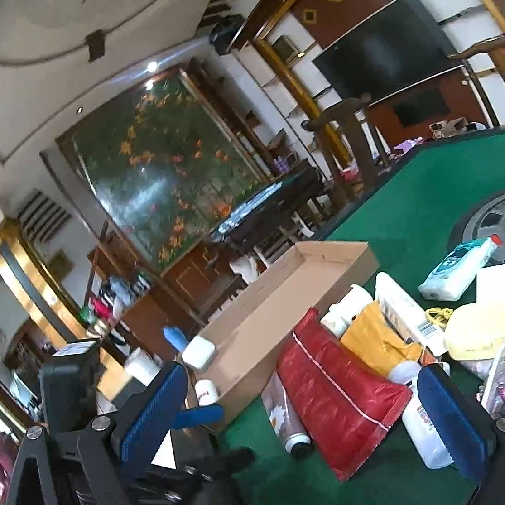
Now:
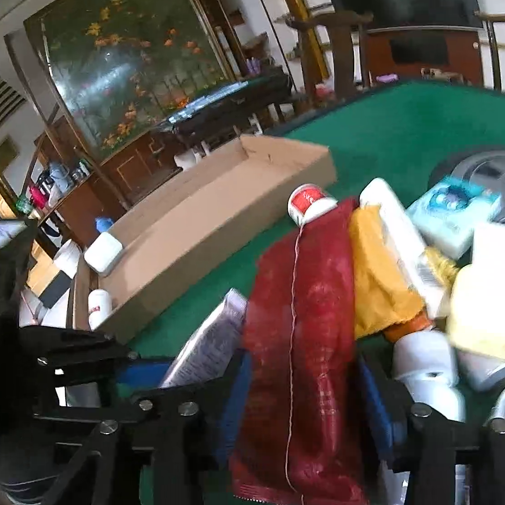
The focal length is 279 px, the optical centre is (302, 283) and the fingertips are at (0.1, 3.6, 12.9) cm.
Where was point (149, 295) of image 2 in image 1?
[251, 379]
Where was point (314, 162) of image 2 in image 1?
[359, 255]
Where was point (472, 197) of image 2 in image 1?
[468, 251]
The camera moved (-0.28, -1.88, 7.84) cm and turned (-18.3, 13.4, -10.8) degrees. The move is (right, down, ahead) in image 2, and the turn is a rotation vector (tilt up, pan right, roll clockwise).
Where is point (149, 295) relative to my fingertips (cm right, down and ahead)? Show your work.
Same point in image 1: (251, 379)
Lens distortion: too large to triangulate
Depth by eye ~ 19.9 cm
Right of the camera ~ -12.2 cm
Down from the camera ~ 0.9 cm
From the fingertips = (right, down, depth) - fingertips = (-12.2, 0.9, 19.9) - (0.1, 3.6, 12.9) = (-12.3, -2.7, 7.0) cm
Is that point where the fingertips would close? no
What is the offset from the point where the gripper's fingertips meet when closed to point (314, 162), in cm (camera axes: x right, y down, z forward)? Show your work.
Same point in image 1: (359, 255)
Lens distortion: small
Without the rotation = (359, 255) rotated by (18.3, -13.4, 10.8) degrees = (308, 167)
Shift in x = 308 - 314 = -6 px, too small to triangulate
Depth by eye ~ 23.9 cm
Right of the camera ~ 1.1 cm
Down from the camera ~ -11.1 cm
From the fingertips = (right, down, depth) - fingertips = (1.1, -11.1, 23.9) - (0.1, 3.6, 12.9) = (1.0, -14.7, 11.0) cm
Is that point where the fingertips would close? no
